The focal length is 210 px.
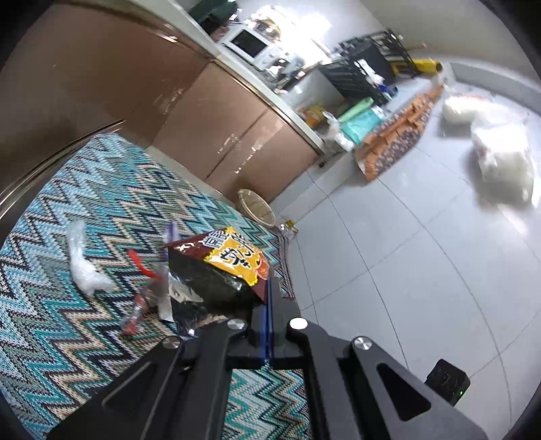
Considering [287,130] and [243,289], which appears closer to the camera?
[243,289]

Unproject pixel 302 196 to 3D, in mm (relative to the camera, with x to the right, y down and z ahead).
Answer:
(211, -192, 1250)

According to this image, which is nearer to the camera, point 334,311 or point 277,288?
point 277,288

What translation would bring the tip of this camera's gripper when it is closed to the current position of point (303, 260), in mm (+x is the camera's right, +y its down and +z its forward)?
(198, 148, 1005)

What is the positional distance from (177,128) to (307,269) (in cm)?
112.3

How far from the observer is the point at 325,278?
94.7 cm

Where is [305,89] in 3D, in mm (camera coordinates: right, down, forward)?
(323, -1173, 1453)

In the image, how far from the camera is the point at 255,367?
6.8cm

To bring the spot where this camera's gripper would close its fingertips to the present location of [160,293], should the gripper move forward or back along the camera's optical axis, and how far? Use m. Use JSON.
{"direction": "forward", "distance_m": 0.108}

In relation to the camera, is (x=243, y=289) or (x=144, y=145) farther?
(x=144, y=145)

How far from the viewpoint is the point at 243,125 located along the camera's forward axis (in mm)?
1120

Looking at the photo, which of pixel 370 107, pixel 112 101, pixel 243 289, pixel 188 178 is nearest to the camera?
pixel 243 289

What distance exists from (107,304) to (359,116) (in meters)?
1.28

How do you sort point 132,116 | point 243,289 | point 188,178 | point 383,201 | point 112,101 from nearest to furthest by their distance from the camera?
point 243,289, point 112,101, point 132,116, point 383,201, point 188,178

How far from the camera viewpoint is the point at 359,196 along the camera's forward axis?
104.1 centimetres

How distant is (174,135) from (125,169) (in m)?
0.94

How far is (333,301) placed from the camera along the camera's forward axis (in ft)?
2.74

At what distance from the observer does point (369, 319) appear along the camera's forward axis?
0.66 m

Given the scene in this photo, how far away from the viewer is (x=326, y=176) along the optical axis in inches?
46.25

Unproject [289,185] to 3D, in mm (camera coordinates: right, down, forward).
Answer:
(150, -290, 1392)

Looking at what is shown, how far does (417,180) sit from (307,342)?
1.02 meters

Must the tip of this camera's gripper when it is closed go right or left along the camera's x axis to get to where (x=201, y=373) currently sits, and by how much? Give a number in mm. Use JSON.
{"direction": "left", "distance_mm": 21}

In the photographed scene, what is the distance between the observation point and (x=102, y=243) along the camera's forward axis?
232 millimetres

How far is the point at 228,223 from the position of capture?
0.51m

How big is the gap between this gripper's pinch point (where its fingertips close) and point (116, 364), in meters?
0.21

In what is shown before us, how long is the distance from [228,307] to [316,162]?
4.248 ft

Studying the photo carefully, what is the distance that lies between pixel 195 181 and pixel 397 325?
1.37 m
